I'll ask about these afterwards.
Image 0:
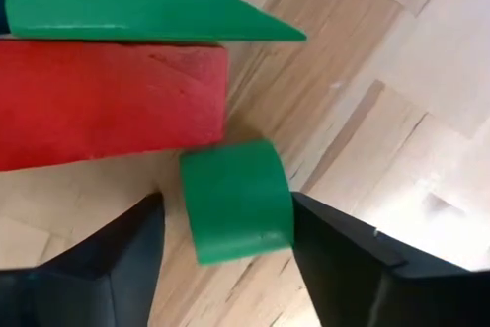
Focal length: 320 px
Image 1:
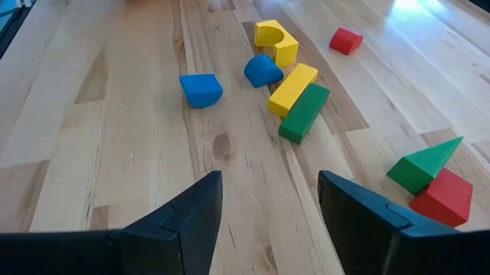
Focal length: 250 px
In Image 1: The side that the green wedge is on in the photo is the right.
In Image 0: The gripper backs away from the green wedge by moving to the right.
